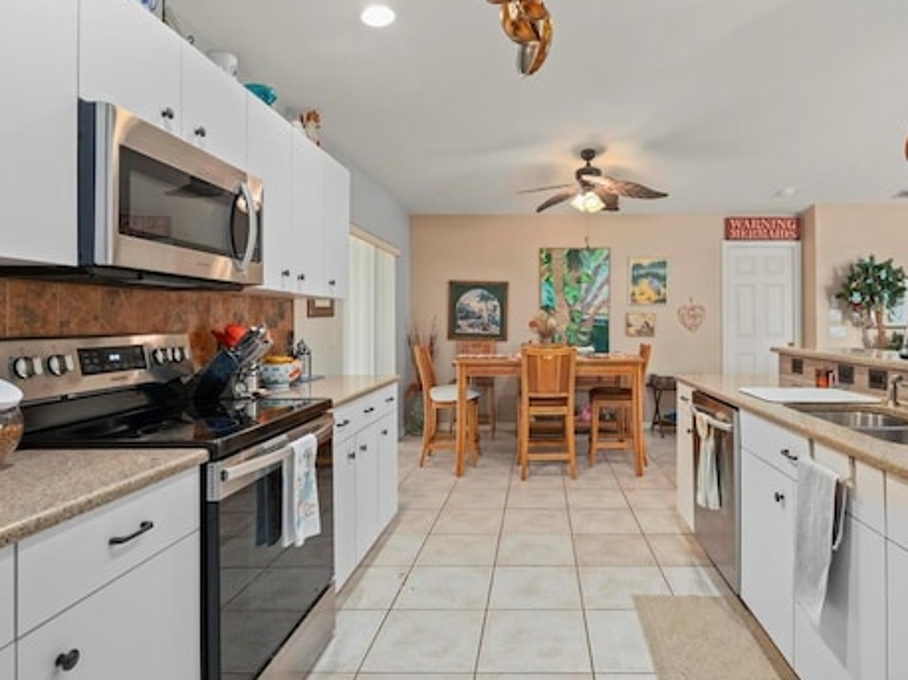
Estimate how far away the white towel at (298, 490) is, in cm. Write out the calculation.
Endpoints: (300, 436), (300, 546)
Real span ~ 34.0 cm
Apparent span = 546 - 436 = 110 px
Focal length ~ 520 px
Distance = focal length * real span / apparent span = 520 * 34.0 / 110 = 160.7 cm
